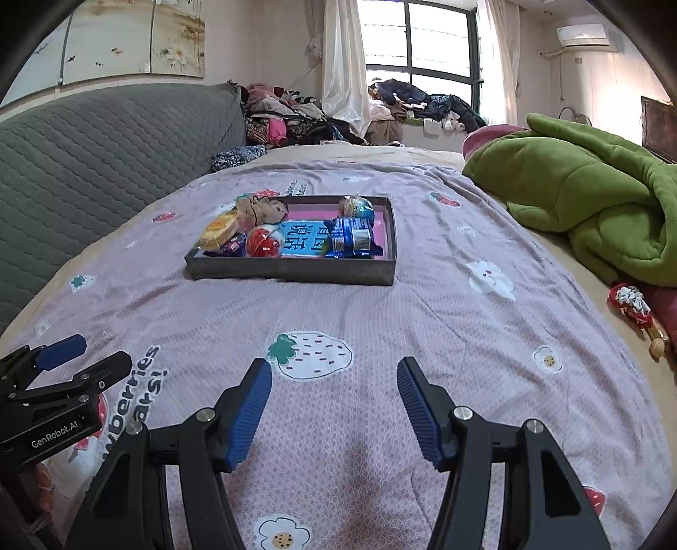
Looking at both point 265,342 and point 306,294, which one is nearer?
point 265,342

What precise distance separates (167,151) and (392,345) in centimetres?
120.1

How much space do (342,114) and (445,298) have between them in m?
2.32

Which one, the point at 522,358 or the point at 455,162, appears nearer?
the point at 522,358

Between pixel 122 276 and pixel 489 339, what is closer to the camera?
pixel 489 339

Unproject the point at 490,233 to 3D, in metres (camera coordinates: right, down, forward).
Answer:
(0.284, -0.115, 0.411)

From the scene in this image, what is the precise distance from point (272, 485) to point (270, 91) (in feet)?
7.59

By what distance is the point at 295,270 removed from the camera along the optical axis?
32.3 centimetres

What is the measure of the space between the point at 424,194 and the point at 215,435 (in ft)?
2.04

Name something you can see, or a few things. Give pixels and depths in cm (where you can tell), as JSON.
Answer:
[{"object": "brown crinkled packet", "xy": [262, 209], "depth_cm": 42.4}, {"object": "small red-and-white ornament", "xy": [630, 302]}]

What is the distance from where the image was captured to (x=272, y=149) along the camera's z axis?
155.1 centimetres

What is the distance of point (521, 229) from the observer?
1.353ft

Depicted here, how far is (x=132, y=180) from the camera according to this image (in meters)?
0.67

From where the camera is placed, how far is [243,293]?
0.31 m

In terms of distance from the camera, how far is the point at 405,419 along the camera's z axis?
6.62 inches

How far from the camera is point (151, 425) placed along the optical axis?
0.15m

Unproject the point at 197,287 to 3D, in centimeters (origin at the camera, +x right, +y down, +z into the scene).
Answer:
(-19.3, -1.2, 32.5)

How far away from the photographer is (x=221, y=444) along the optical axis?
6.3 cm
